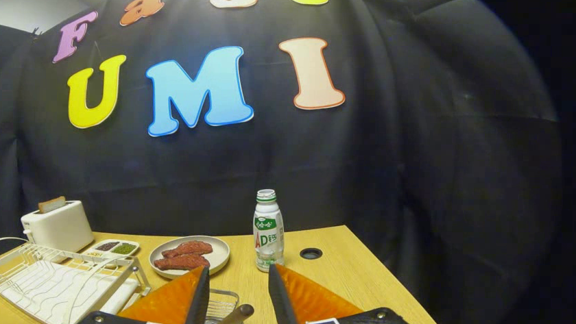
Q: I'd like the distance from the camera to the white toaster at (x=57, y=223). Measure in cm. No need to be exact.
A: 34 cm
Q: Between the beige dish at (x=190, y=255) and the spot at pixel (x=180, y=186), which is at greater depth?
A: the spot at pixel (x=180, y=186)
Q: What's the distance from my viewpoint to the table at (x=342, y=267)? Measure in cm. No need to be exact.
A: 43 cm
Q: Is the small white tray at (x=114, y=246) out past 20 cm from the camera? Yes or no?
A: yes
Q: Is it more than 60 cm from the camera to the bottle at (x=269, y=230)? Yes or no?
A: no
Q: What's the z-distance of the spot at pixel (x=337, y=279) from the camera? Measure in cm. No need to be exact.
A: 38 cm
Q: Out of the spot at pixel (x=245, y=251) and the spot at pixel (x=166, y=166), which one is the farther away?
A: the spot at pixel (x=166, y=166)
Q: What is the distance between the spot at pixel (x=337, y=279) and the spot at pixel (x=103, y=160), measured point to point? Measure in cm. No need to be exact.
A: 81 cm
